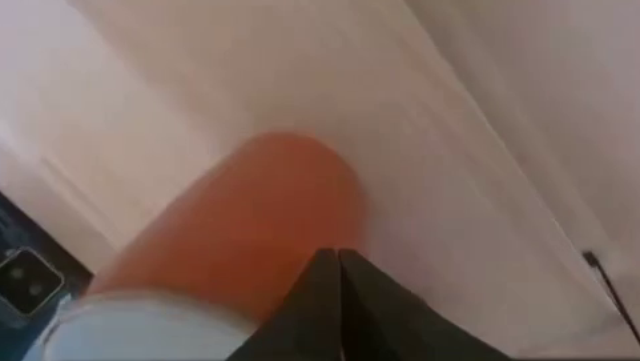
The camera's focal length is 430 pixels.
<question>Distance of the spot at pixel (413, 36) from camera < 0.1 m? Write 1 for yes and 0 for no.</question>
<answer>0</answer>
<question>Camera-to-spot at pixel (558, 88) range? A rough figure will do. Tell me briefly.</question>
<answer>Its depth is about 0.21 m.</answer>
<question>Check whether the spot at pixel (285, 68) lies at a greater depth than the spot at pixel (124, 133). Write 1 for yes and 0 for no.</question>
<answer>0</answer>
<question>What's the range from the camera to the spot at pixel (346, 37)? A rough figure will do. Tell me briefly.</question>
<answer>0.18 m from the camera.</answer>
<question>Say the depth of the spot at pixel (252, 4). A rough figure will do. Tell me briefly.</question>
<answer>Maybe 0.18 m.</answer>
